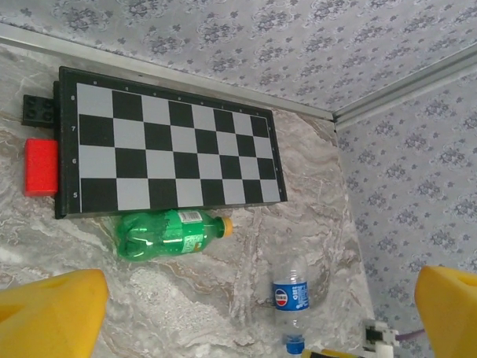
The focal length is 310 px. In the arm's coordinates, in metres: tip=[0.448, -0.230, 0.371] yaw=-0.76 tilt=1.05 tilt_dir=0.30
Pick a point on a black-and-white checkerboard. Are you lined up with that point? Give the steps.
Black-and-white checkerboard: pixel (145, 147)
Going straight down, the gripper lands at: (53, 297)
Error right in the picture ~ 0.058 m
Error up in the picture ~ 0.186 m
Picture right, in the arm's axes = (cos(yaw), sin(yaw)) = (cos(-0.76), sin(-0.76)) = (0.725, -0.689)
Picture up, in the arm's axes = (-sin(yaw), cos(yaw)) = (0.689, 0.725)
Move = error right * picture right + error up * picture up = 0.058 * (0.725, -0.689) + 0.186 * (0.689, 0.725) = (0.170, 0.095) m
Goal = tip + move = (0.448, -0.230) + (0.170, 0.095) = (0.618, -0.135) m
Distance to move = sqrt(0.170**2 + 0.095**2) = 0.195 m
Lined up (within 0.02 m)? 0.195 >= 0.02, so no
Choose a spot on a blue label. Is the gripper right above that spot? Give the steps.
Blue label: pixel (291, 297)
Going straight down, the gripper lands at: (53, 297)
Error right in the picture ~ 0.328 m
Error up in the picture ~ 0.005 m
Picture right, in the arm's axes = (cos(yaw), sin(yaw)) = (cos(-0.76), sin(-0.76)) = (0.725, -0.689)
Picture up, in the arm's axes = (-sin(yaw), cos(yaw)) = (0.689, 0.725)
Move = error right * picture right + error up * picture up = 0.328 * (0.725, -0.689) + 0.005 * (0.689, 0.725) = (0.241, -0.222) m
Goal = tip + move = (0.448, -0.230) + (0.241, -0.222) = (0.689, -0.452) m
Distance to move = sqrt(0.241**2 + (-0.222)**2) = 0.328 m
Lined up (within 0.02 m)? 0.328 >= 0.02, so no
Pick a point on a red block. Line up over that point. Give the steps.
Red block: pixel (41, 151)
Going straight down, the gripper lands at: (53, 297)
Error right in the picture ~ -0.052 m
Error up in the picture ~ 0.148 m
Picture right, in the arm's axes = (cos(yaw), sin(yaw)) = (cos(-0.76), sin(-0.76)) = (0.725, -0.689)
Picture up, in the arm's axes = (-sin(yaw), cos(yaw)) = (0.689, 0.725)
Move = error right * picture right + error up * picture up = -0.052 * (0.725, -0.689) + 0.148 * (0.689, 0.725) = (0.064, 0.143) m
Goal = tip + move = (0.448, -0.230) + (0.064, 0.143) = (0.512, -0.087) m
Distance to move = sqrt(0.064**2 + 0.143**2) = 0.157 m
Lined up already (within 0.02 m)? 0.157 >= 0.02, so no
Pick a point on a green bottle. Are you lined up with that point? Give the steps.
Green bottle: pixel (149, 235)
Going straight down, the gripper lands at: (53, 297)
Error right in the picture ~ 0.077 m
Error up in the picture ~ 0.069 m
Picture right, in the arm's axes = (cos(yaw), sin(yaw)) = (cos(-0.76), sin(-0.76)) = (0.725, -0.689)
Picture up, in the arm's axes = (-sin(yaw), cos(yaw)) = (0.689, 0.725)
Move = error right * picture right + error up * picture up = 0.077 * (0.725, -0.689) + 0.069 * (0.689, 0.725) = (0.103, -0.003) m
Goal = tip + move = (0.448, -0.230) + (0.103, -0.003) = (0.551, -0.233) m
Distance to move = sqrt(0.103**2 + (-0.003)**2) = 0.103 m
Lined up (within 0.02 m)? 0.103 >= 0.02, so no
